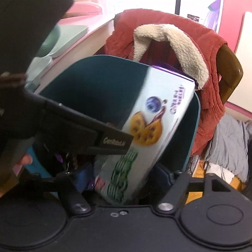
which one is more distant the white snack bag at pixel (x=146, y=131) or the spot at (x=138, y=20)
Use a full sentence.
Ranking the white snack bag at pixel (x=146, y=131) and the spot at (x=138, y=20) by depth, the farther comes out as the spot at (x=138, y=20).
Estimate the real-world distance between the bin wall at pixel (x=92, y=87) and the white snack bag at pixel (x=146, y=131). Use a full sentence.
Taking depth into account, the bin wall at pixel (x=92, y=87) and the white snack bag at pixel (x=146, y=131) are 17.9 centimetres apart.
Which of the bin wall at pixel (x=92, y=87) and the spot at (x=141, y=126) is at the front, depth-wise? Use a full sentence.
Between the spot at (x=141, y=126) and the bin wall at pixel (x=92, y=87), the nearer to the camera turns out to be the spot at (x=141, y=126).
